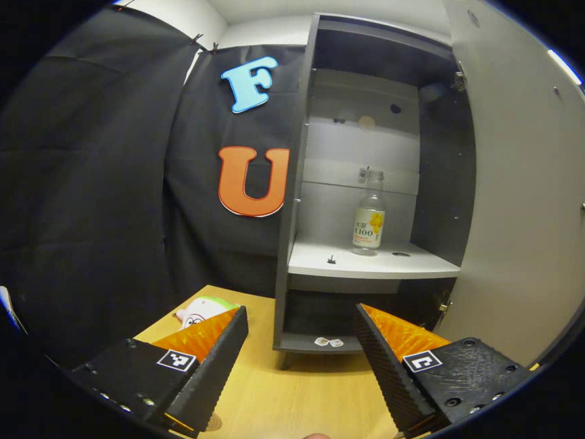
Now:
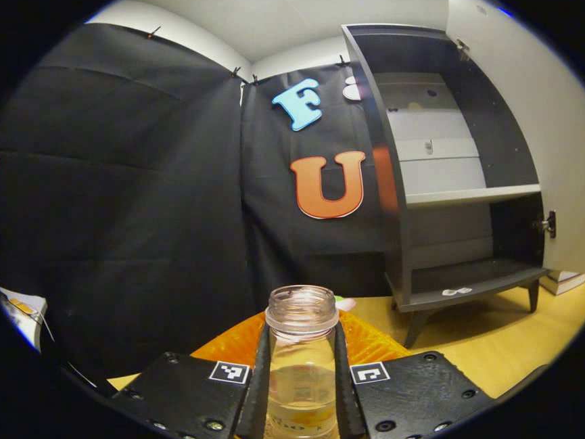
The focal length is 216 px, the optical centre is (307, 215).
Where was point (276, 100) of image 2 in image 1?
[225, 75]
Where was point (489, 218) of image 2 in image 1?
hidden
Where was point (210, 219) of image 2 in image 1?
[132, 204]
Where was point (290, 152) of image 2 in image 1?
[222, 136]
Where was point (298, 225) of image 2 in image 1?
[216, 217]
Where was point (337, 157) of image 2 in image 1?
[268, 152]
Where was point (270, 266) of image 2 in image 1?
[188, 254]
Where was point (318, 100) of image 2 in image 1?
[269, 83]
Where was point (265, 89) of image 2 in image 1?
[220, 60]
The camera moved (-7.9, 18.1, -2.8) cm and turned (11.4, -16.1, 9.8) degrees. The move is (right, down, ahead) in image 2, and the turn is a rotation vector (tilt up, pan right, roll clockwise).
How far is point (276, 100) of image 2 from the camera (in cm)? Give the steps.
Same point in image 1: (225, 75)
Lens distortion: too large to triangulate
Estimated depth ≈ 104.8 cm
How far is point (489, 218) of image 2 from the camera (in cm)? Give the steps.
Same point in image 1: hidden, so can't triangulate
Estimated depth ≈ 48.7 cm
